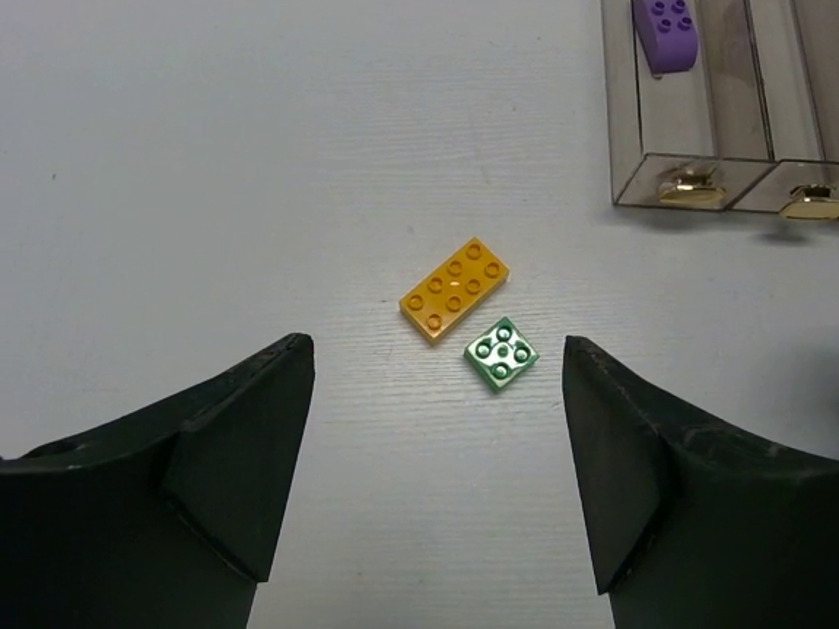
Looking at the gripper camera image, is the green lego near [501, 352] narrower than 0.016 m?
[A] Yes
[B] No
B
To put the green lego near [501, 352] where the purple lego near [666, 29] is, should it go right or left in the photo?
[A] right
[B] left
A
If the robot picked up the yellow lego near [472, 272], which horizontal direction would it need to carry it to reach the purple lego near [666, 29]?
[A] left
[B] right
B
Using the purple lego near [666, 29] as the anchor, which vertical direction in the image is the yellow lego near [472, 272]? Pick up or down.
[A] down
[B] up
A
If the green lego near [501, 352] were slid to the purple lego near [666, 29], which way would it move in the image, down or up?
[A] down
[B] up
B
I'm curious, is the yellow lego near [472, 272] wider than 0.077 m?
[A] No
[B] Yes
A
